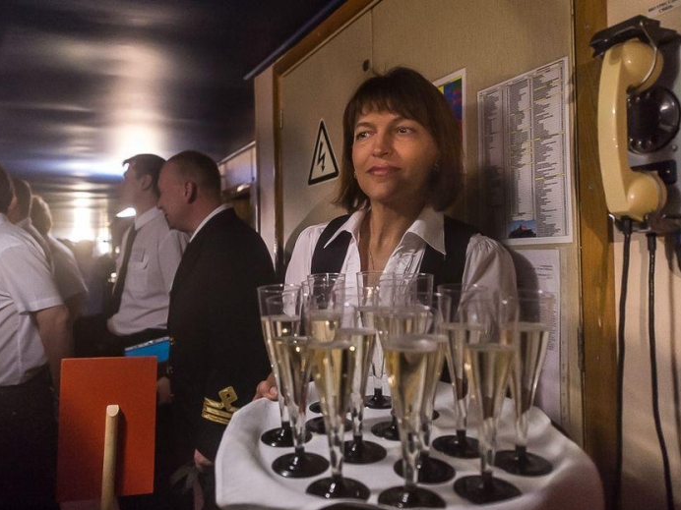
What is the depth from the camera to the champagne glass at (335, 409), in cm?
68.0
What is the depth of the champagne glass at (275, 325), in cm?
82.8
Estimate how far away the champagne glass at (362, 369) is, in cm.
76.5
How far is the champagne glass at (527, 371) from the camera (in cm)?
69.8
